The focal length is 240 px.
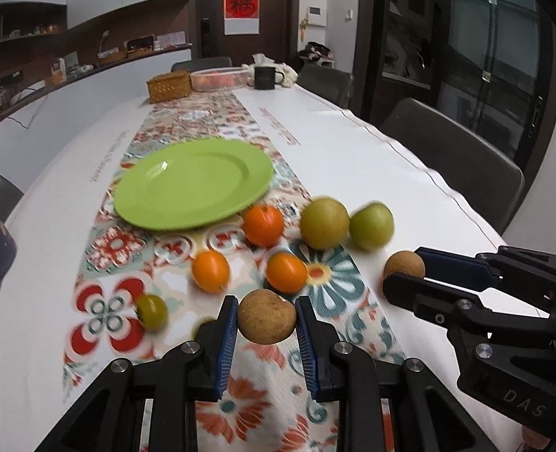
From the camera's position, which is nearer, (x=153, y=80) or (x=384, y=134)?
(x=384, y=134)

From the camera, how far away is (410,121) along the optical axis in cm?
46.7

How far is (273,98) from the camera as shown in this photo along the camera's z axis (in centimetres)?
71.4

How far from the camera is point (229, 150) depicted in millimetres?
362

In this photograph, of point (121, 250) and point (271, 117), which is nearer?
point (121, 250)

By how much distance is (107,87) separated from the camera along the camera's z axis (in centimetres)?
133.2

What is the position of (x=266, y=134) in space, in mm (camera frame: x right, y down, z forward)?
(-21, -184, 459)

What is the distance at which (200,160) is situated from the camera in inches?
13.99

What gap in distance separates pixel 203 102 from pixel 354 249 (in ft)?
2.298

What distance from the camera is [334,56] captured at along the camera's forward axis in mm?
1786

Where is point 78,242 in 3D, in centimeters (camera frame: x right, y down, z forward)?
(-25.1, 1.6, 22.8)

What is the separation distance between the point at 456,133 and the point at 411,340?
45.6 centimetres

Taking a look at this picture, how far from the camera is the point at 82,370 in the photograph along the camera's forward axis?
123mm

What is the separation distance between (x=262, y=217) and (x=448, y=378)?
0.228 metres

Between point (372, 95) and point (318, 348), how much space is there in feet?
7.071

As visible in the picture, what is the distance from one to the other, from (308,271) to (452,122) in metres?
0.487

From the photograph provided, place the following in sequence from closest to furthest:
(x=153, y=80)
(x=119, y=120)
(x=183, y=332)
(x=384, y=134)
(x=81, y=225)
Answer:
(x=183, y=332)
(x=81, y=225)
(x=384, y=134)
(x=119, y=120)
(x=153, y=80)

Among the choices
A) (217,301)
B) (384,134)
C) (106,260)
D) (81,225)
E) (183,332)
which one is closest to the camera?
(183,332)

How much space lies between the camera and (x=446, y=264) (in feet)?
0.387

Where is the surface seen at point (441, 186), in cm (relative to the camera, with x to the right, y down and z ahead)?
(30.3, -7.8, 36.6)

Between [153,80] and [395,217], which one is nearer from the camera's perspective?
[395,217]

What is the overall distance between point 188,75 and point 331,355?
40.12 inches

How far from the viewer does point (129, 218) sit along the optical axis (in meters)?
0.232
